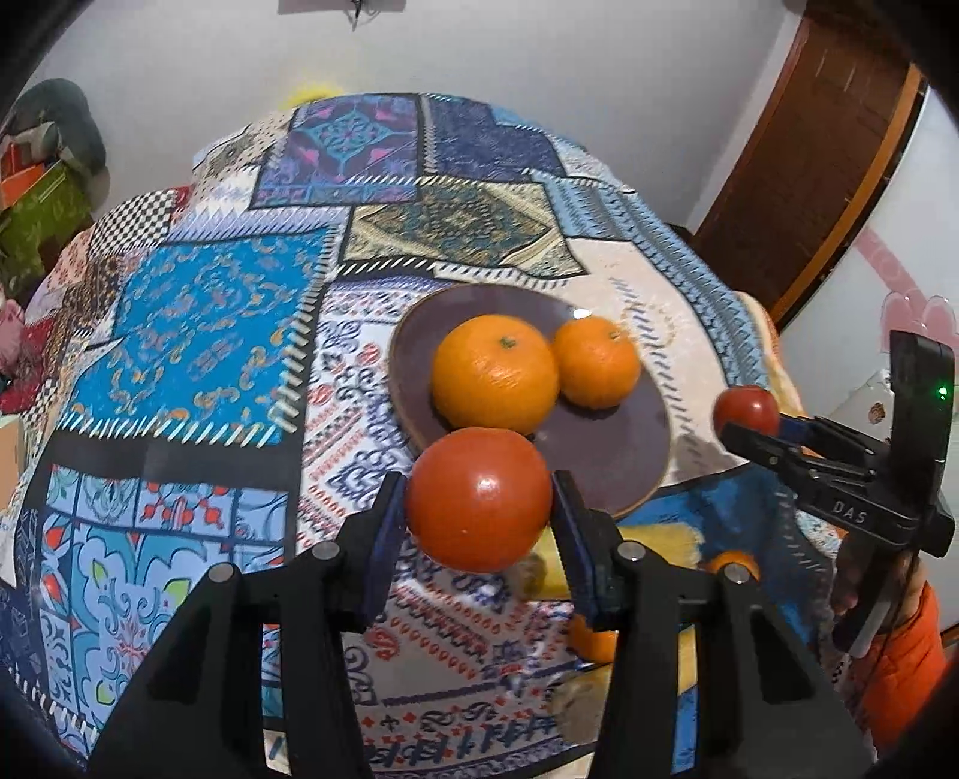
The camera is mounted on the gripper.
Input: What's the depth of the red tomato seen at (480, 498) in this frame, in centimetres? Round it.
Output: Roughly 9 centimetres
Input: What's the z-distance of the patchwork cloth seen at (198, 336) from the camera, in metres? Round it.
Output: Roughly 0.20 metres
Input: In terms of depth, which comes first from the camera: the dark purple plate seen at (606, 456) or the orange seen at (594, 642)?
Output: The orange
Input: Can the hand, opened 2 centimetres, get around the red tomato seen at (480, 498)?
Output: Nope
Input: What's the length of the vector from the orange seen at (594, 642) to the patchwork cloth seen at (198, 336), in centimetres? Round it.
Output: Roughly 30 centimetres
